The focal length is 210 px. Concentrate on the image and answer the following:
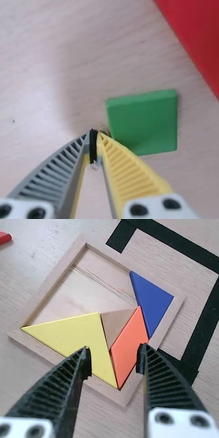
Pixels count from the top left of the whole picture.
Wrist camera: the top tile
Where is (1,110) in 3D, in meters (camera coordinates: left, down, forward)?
(0.058, 0.000, 0.111)

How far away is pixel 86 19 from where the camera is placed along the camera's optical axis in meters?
0.092

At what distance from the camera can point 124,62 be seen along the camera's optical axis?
4.01 inches

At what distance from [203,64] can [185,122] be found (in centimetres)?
3.4

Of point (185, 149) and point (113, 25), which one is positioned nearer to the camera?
point (113, 25)

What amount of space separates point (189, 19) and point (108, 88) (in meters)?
0.049

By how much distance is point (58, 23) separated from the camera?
0.093 m

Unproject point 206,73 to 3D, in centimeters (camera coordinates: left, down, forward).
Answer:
(-4.9, -1.8, 10.7)

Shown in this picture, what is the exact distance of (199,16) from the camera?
3.66 inches

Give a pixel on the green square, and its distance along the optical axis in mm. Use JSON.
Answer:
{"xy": [143, 120], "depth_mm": 118}

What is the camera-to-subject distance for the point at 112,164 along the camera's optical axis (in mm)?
100

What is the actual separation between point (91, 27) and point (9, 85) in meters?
0.051

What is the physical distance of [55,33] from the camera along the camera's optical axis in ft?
0.309

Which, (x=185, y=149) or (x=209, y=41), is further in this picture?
(x=185, y=149)

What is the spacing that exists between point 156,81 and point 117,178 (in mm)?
52

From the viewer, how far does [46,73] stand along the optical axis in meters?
0.102

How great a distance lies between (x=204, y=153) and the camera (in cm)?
13.4
